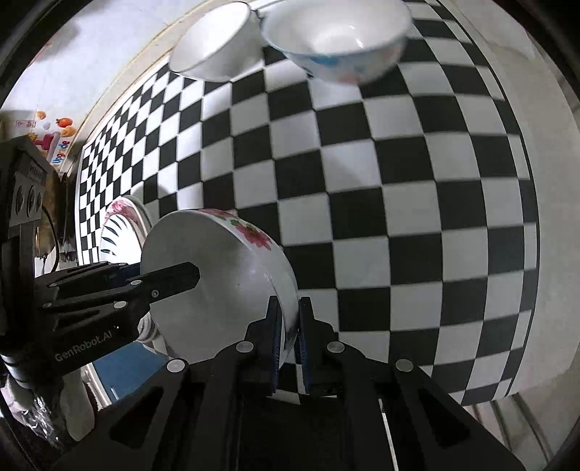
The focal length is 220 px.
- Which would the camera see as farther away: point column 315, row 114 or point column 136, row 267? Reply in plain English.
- Of point column 315, row 114 and point column 136, row 267, the one farther from the camera is point column 315, row 114.
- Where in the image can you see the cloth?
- column 398, row 217
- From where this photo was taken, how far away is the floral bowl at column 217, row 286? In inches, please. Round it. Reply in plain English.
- The floral bowl at column 217, row 286 sits 6 in from the camera.
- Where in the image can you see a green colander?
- I don't see any green colander in this image.
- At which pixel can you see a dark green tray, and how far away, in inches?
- I don't see any dark green tray in this image.
